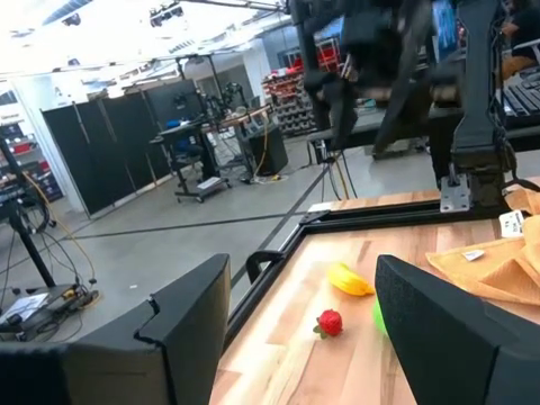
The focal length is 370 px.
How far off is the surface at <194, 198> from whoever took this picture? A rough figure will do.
16ft.
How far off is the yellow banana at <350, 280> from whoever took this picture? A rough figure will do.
2ft.
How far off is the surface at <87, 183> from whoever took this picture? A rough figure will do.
16ft.
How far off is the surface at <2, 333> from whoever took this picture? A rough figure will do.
9ft.
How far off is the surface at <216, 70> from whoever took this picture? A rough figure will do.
18ft.
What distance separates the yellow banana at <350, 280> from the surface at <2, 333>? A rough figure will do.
10ft.
